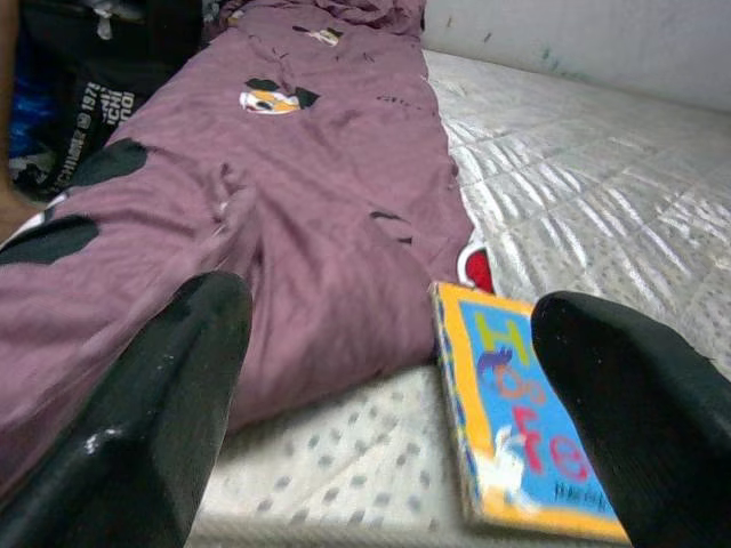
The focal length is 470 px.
1. Please estimate how far the point at (235, 376) lies from the point at (380, 230). In millimeters, please.
approx. 269mm
2. Please estimate how far the point at (191, 514) lies from the point at (171, 162). In millimeters, please.
approx. 431mm
3. Please estimate how far the point at (343, 85) lies from the point at (313, 433). In millimeters, please.
approx. 642mm
4. Depth to the point at (191, 514), please. In millimeters, please.
approx. 73mm
